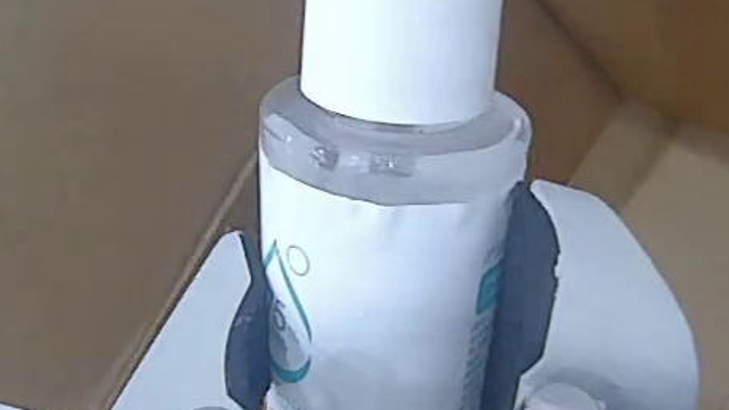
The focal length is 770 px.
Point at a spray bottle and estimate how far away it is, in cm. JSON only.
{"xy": [391, 156], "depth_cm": 9.8}
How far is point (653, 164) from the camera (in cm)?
33.5
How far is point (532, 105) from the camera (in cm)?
31.8
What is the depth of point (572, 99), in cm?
32.9
